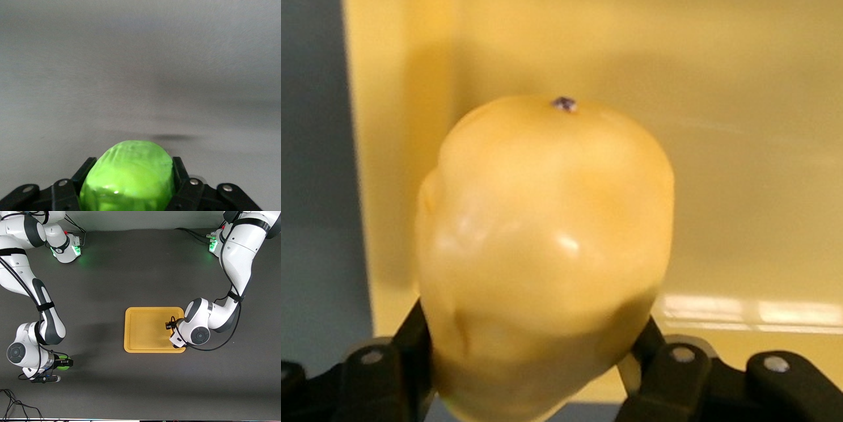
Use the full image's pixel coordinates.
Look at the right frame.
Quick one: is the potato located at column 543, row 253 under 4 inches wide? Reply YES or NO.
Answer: YES.
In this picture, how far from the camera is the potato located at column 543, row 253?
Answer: Around 4.0 inches.
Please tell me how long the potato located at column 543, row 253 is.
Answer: Around 3.2 inches.
